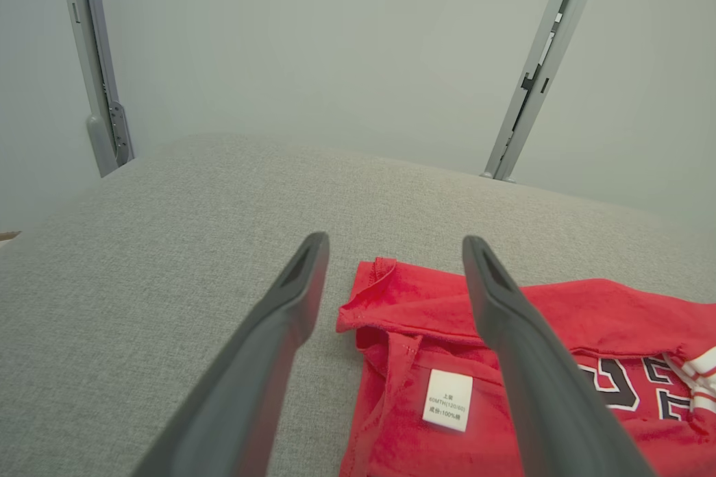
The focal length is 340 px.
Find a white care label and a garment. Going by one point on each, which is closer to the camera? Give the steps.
White care label: at (447, 400), depth: about 19.6 cm
Garment: at (633, 333), depth: about 26.2 cm
Depths: 19.6 < 26.2
Closer: white care label
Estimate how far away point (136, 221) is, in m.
0.297
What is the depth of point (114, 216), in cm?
30.1
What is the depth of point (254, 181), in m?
0.383
